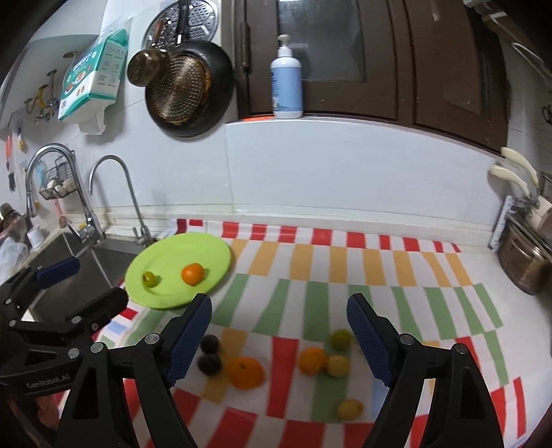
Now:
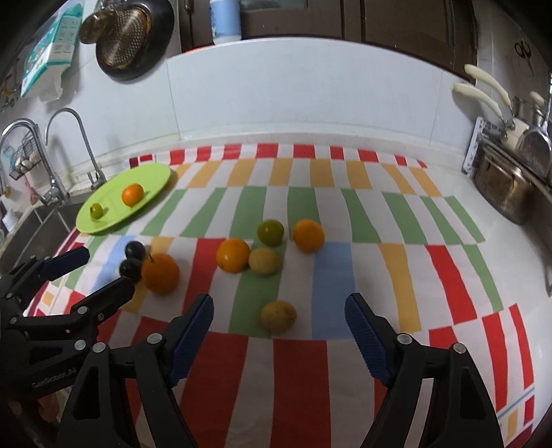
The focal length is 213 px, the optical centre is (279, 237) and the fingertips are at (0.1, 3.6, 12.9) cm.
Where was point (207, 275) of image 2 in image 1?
[287, 374]
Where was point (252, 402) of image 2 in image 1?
out of view
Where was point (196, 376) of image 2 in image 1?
out of view
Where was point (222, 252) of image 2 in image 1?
[302, 357]
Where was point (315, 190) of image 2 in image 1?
[370, 288]
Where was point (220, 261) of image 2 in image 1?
[303, 366]
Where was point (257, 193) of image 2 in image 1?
[321, 291]
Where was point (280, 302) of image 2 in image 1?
[352, 400]
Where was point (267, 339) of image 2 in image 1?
[339, 424]
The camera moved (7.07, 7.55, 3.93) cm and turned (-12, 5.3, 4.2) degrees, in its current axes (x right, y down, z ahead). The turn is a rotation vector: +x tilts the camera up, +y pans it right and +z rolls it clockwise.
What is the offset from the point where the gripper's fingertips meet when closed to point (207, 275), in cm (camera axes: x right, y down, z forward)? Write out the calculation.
Match in image 1: (287, 374)
Lens distortion: too large to triangulate
Depth ~ 20.4 cm
Right of the camera ~ -7.2 cm
Down from the camera ~ 3.8 cm
Offset = (right, down, depth) - fingertips = (-7.2, 3.8, 20.4) - (0.1, 3.6, 12.9) = (-7.3, 0.2, 7.5) cm
Between the fingers? no
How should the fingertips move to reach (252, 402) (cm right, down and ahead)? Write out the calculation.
Match in image 1: out of view, so can't triangulate
Depth ~ 11.9 cm
Right of the camera ~ -2.0 cm
Down from the camera ~ 12.0 cm
Offset = (right, down, depth) - fingertips = (-2.0, 12.0, 11.9) - (0.1, 3.6, 12.9) = (-2.1, 8.4, -1.0) cm
Between the fingers? no
